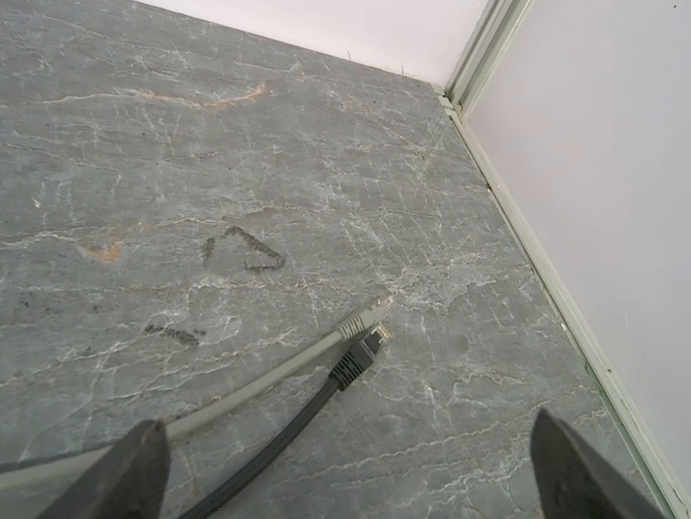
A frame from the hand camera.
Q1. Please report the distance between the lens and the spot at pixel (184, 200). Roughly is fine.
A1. 28cm, roughly.

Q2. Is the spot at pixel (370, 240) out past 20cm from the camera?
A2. yes

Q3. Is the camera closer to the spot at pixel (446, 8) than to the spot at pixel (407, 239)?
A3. no

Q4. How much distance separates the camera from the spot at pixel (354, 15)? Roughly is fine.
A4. Looks like 49cm.

